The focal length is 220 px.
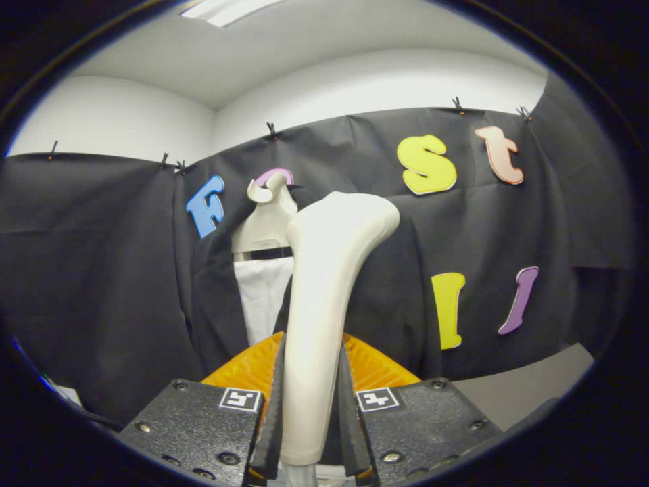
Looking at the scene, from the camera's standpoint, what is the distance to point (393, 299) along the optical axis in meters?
0.254

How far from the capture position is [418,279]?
26.7 cm

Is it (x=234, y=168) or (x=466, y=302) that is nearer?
(x=466, y=302)

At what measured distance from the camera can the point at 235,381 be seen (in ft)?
0.231

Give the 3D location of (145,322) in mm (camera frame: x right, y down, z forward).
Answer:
(-698, 354, 571)

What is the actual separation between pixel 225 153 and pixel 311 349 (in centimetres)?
107.4

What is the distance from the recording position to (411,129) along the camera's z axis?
653 mm

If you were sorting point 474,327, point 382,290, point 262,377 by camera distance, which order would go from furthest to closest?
1. point 474,327
2. point 382,290
3. point 262,377

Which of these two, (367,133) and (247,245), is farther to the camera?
(367,133)

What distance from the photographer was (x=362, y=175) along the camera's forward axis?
28.16 inches

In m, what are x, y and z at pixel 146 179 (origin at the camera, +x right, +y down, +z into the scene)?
(-0.828, -0.351, 0.715)

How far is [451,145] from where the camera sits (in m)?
0.604

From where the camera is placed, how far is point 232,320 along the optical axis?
276mm

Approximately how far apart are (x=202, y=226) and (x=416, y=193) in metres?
0.849

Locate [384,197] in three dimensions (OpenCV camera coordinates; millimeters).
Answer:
(198, -175, 685)

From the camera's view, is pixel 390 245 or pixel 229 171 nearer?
pixel 390 245

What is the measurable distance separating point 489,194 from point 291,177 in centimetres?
72.1

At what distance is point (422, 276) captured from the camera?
27.4 cm

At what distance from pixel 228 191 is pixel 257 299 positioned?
0.716 m

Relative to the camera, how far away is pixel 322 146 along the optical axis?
0.767 meters

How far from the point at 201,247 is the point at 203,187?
28.23 inches

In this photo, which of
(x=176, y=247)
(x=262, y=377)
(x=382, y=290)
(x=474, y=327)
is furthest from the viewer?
(x=176, y=247)

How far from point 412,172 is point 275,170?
20.48 inches
